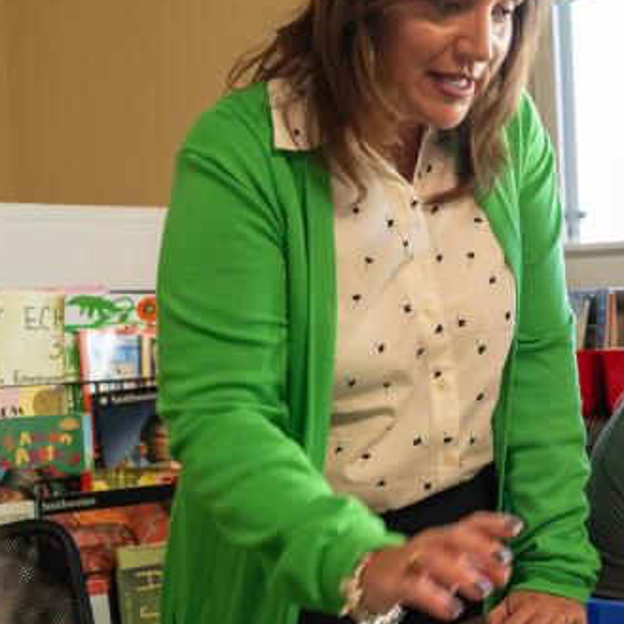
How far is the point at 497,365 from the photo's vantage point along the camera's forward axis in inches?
61.5

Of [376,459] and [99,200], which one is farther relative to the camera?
[99,200]

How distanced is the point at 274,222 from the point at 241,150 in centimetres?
8

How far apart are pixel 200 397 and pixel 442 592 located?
0.41 m

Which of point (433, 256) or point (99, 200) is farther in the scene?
point (99, 200)

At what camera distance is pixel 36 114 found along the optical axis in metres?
4.44

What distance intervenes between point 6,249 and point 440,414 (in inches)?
35.5

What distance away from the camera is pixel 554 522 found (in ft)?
5.02

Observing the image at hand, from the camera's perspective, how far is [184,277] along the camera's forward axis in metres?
1.38

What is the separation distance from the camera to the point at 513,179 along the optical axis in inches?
63.0

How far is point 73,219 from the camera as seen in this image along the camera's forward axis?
89.8 inches

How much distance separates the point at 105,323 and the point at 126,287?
292 millimetres

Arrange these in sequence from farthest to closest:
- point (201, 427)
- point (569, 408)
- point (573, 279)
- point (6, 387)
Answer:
point (573, 279), point (6, 387), point (569, 408), point (201, 427)

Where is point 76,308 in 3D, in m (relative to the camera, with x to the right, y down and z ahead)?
(-0.34, 0.00, 2.05)

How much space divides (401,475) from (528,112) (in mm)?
475

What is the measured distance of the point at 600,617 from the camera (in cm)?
96

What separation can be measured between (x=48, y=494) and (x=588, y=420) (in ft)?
4.31

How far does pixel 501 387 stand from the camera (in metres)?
1.58

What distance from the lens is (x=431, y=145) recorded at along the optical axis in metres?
1.57

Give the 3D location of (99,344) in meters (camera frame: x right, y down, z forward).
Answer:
(-0.31, 0.05, 2.08)

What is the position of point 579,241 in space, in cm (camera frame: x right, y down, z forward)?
(76, -20, 395)

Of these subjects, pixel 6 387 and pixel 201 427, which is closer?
pixel 201 427

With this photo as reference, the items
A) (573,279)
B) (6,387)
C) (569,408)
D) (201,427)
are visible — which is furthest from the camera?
(573,279)
